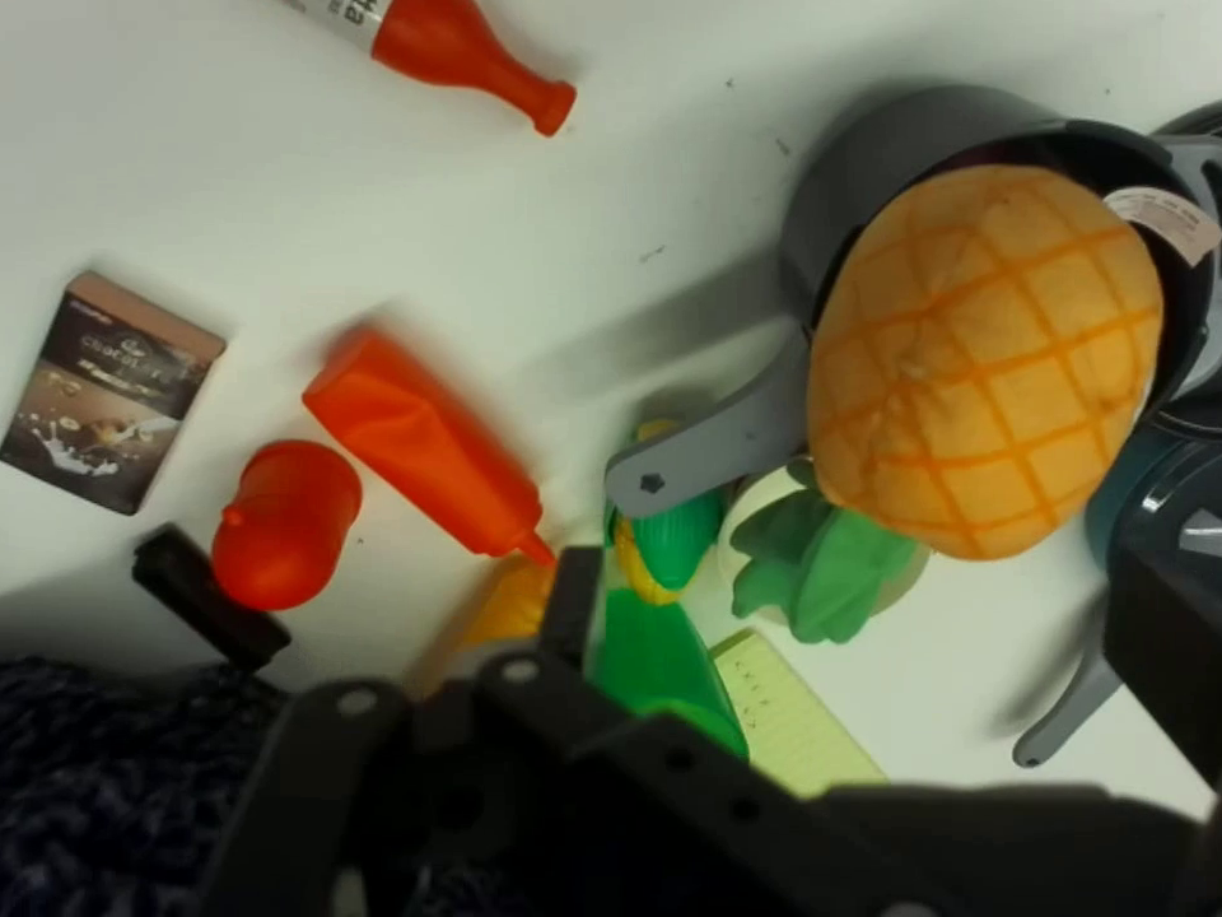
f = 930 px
From the lens, the orange-yellow pineapple plush toy is about 0.205 metres away.
The physical width of the orange-yellow pineapple plush toy comes out to 0.077 metres.
